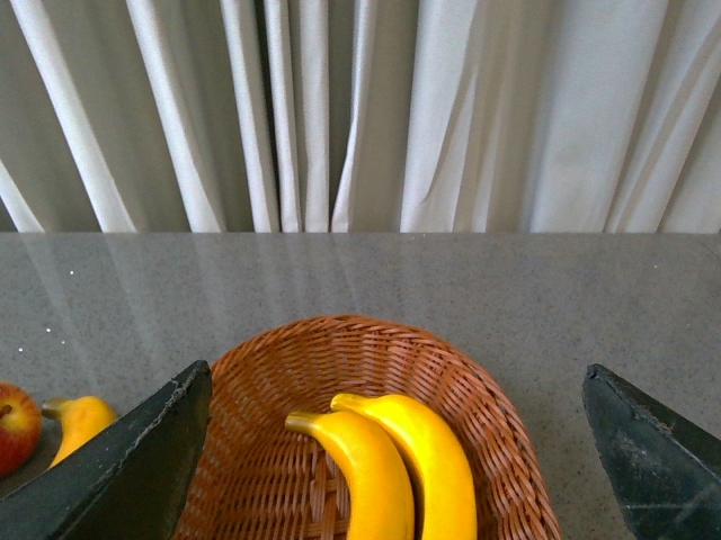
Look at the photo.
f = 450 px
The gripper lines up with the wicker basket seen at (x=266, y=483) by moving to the left.
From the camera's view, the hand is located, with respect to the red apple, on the right.
